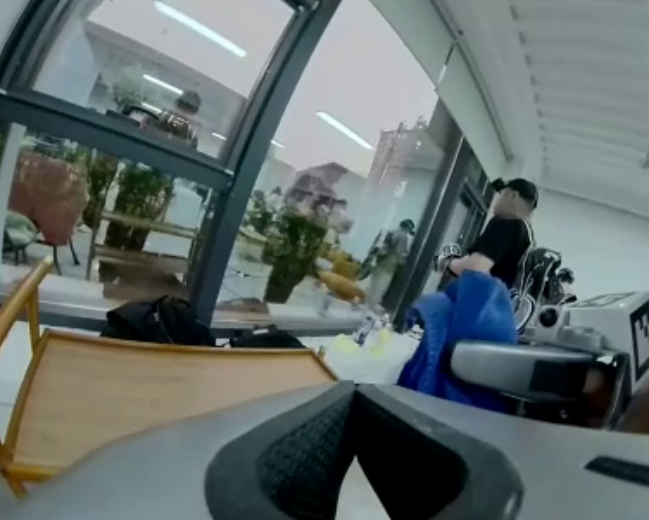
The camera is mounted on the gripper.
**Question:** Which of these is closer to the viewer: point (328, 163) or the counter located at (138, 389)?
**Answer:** counter located at (138, 389)

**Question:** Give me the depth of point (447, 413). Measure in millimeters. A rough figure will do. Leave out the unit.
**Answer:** 74

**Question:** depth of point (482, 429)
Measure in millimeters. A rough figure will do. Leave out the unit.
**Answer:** 61

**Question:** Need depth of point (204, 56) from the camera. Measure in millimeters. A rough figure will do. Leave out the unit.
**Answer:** 744

